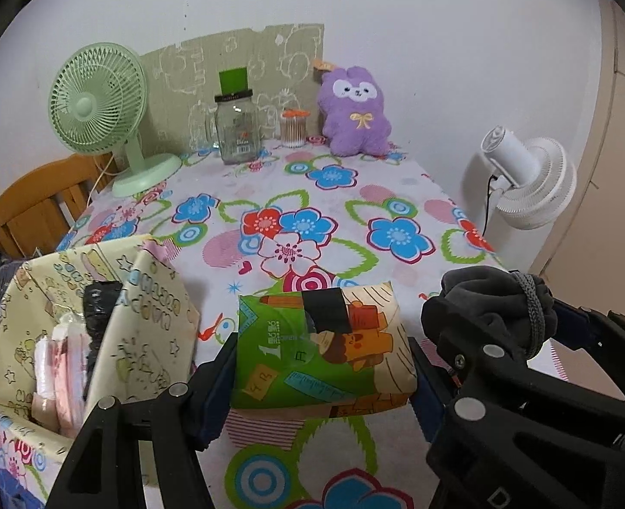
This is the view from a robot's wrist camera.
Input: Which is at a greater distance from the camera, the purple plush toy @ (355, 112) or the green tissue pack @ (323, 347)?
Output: The purple plush toy is farther.
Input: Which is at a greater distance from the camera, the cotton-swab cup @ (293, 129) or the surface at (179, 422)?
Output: The cotton-swab cup @ (293, 129) is farther.
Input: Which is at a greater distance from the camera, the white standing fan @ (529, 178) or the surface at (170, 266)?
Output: The white standing fan @ (529, 178) is farther.
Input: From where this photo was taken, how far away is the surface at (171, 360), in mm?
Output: The surface at (171, 360) sits about 152mm away.
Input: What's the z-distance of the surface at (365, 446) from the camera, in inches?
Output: 5.6in, roughly.
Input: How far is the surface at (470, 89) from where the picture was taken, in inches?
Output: 20.5in or so.
